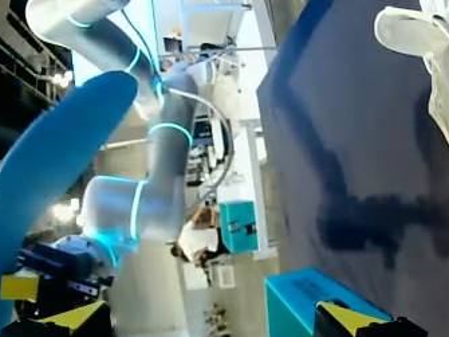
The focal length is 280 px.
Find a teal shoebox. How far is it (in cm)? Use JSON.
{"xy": [237, 223], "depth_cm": 160.7}
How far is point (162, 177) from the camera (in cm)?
50.4
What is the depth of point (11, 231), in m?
0.171
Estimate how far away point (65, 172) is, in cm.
18.4
